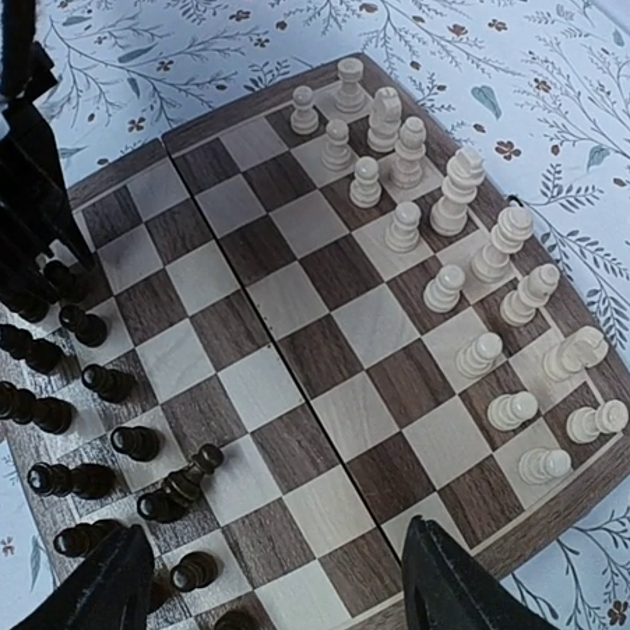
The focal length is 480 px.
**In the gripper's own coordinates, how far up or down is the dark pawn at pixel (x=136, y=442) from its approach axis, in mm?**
Down by 39mm

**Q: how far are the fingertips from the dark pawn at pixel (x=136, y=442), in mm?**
102mm

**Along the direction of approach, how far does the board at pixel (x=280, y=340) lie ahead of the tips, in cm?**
12.2cm

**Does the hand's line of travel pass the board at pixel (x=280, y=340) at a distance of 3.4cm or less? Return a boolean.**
True

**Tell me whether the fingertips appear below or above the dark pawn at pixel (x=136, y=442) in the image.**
Below

